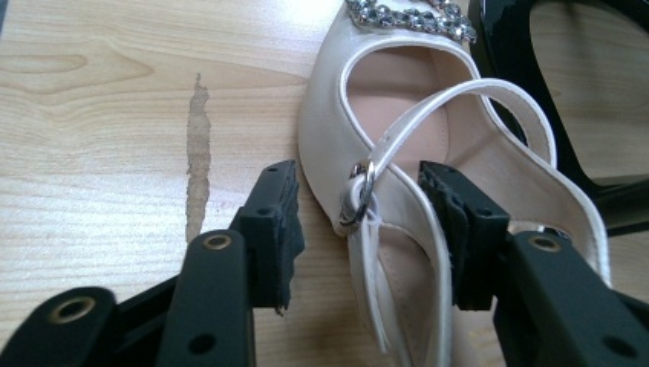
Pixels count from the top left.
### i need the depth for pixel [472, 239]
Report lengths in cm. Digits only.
7.6

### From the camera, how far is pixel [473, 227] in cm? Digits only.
7.5

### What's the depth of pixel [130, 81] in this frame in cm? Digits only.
13.9

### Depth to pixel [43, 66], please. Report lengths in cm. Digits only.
13.0

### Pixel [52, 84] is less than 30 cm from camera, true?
Yes

